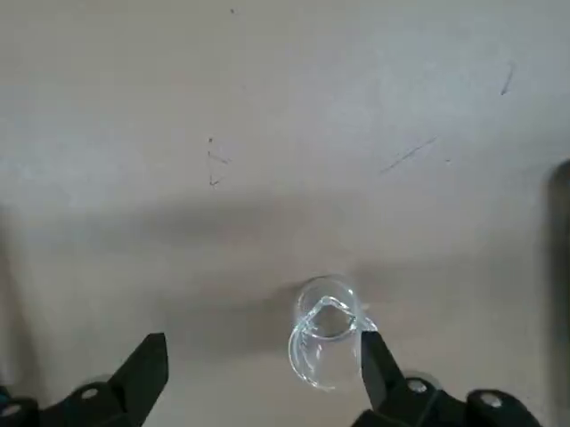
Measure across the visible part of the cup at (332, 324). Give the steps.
Physical size ≈ 8.1 cm
Edges: (307, 383), (350, 284)
Size in the image = √((350 - 307)² + (383 - 284)²) = 108 px
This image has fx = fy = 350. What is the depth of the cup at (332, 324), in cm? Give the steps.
Depth = focal length · physical size / size in the image = 350 · 8.1 / 108 = 26.2 cm
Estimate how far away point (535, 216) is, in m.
0.23
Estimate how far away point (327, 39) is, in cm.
21.5
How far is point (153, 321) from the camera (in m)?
0.25
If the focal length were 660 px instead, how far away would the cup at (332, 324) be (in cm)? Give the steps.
Depth = focal length · physical size / size in the image = 660 · 8.1 / 108 = 49.5 cm
